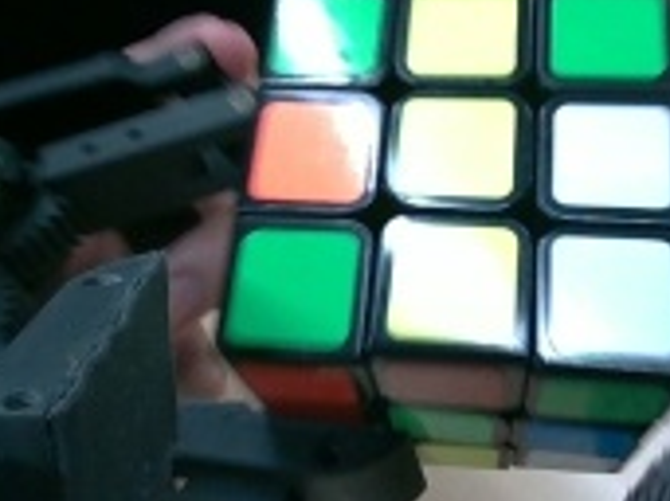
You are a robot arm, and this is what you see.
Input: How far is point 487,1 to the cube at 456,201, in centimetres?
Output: ~3.2 cm.
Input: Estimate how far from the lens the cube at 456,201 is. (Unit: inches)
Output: ~3.8 in.
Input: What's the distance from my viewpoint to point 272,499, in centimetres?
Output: ~13.3 cm.
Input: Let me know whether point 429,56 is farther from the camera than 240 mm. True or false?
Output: False.
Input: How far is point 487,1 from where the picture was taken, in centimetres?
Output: ~11.1 cm.
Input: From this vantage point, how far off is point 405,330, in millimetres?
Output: ~90 mm.
